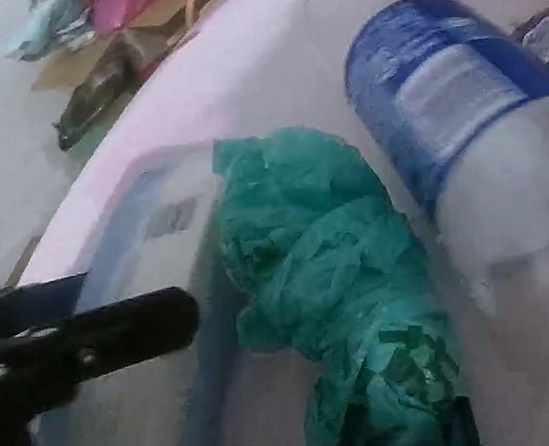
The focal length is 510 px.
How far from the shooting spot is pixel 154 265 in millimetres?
197

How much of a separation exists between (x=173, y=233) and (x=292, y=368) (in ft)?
0.24

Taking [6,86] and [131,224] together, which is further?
[6,86]

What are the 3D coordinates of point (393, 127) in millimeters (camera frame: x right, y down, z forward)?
(35, -29, 149)

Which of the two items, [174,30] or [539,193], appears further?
[174,30]

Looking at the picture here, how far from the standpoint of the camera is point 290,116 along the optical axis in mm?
265

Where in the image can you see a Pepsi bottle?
[492, 164]

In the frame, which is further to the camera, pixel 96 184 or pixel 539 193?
pixel 96 184

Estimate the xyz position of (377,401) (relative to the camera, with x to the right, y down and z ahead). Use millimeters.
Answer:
(24, 43, 116)

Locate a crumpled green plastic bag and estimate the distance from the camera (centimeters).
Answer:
(320, 247), 14.3 centimeters

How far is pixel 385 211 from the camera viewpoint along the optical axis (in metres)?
0.15

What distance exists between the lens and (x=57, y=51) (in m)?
1.06

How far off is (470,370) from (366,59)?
0.11m

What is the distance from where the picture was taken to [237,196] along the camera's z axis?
0.16 meters

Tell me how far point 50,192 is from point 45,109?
22.0 cm

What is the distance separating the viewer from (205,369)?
17.3cm

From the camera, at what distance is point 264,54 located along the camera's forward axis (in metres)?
0.33

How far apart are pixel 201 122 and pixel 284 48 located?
0.236ft

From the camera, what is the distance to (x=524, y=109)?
0.369 feet
